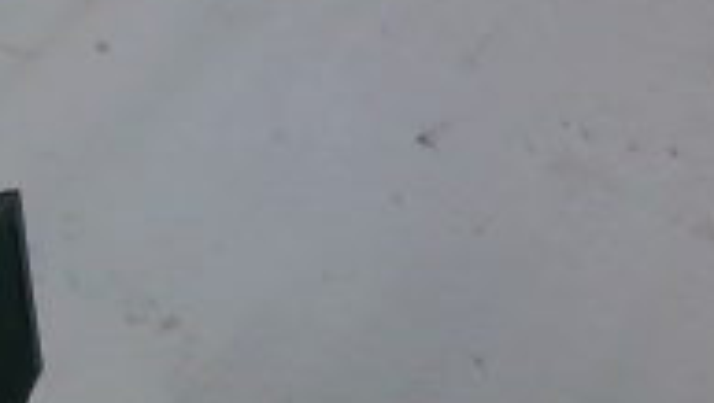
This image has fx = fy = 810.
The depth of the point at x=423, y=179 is 29.6 cm.
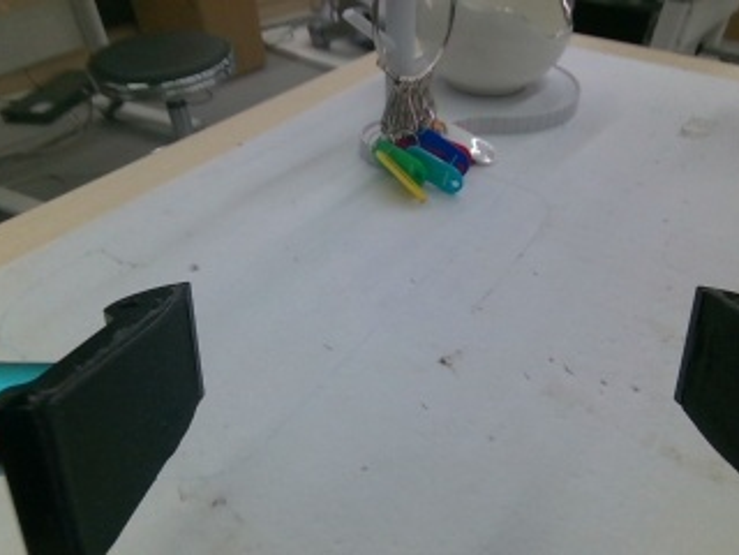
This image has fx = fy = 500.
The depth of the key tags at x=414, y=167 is 34.5 cm.
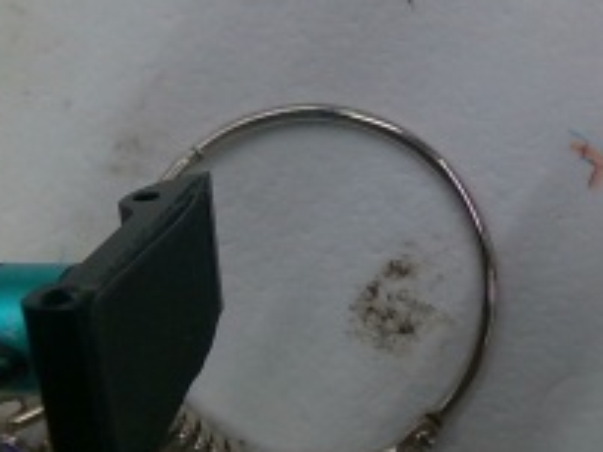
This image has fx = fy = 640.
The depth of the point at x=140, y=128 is 16.0 cm.
